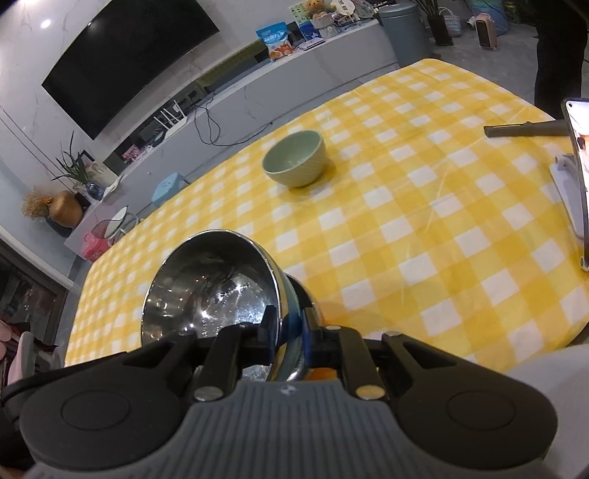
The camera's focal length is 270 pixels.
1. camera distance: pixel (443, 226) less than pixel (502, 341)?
Nope
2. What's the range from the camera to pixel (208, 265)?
18.6 cm
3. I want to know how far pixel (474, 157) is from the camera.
27.3 cm
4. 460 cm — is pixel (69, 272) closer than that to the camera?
Yep
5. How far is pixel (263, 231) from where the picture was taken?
38.5 cm
